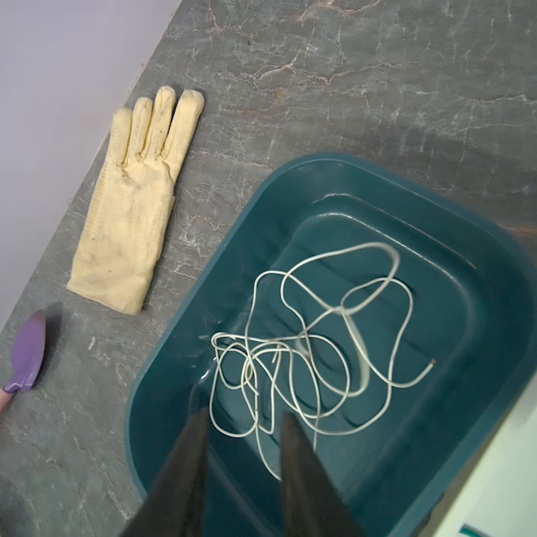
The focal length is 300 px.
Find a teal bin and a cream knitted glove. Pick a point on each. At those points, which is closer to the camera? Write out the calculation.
Teal bin: at (328, 204), depth ≈ 23.0 cm
Cream knitted glove: at (119, 249), depth ≈ 34.4 cm
Depths: 23.0 < 34.4
Closer: teal bin
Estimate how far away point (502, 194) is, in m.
0.196
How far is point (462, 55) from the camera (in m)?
0.226
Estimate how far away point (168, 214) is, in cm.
31.9
